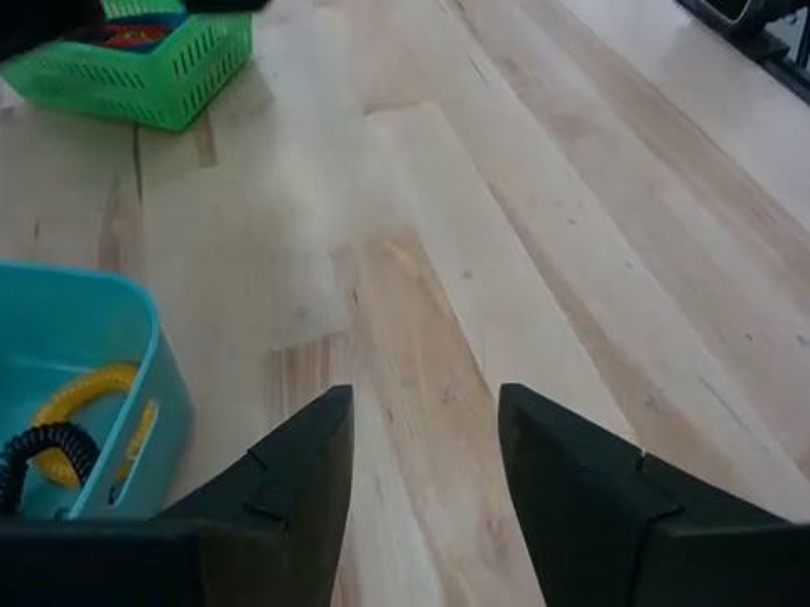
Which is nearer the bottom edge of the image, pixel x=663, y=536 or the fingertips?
Pixel x=663, y=536.
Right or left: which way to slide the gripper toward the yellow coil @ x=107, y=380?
Left.
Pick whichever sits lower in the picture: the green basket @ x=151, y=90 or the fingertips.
The fingertips.
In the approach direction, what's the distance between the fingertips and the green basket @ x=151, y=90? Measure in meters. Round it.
0.21 meters.
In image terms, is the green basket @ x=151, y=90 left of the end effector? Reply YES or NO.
YES.
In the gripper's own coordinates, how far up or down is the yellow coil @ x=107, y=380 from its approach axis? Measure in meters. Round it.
0.05 meters down.
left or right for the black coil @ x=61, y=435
Left.
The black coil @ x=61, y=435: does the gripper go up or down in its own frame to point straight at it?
Down.
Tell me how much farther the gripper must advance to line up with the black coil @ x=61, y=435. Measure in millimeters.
65 millimeters.
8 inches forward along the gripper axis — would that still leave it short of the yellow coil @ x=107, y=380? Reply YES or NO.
NO.
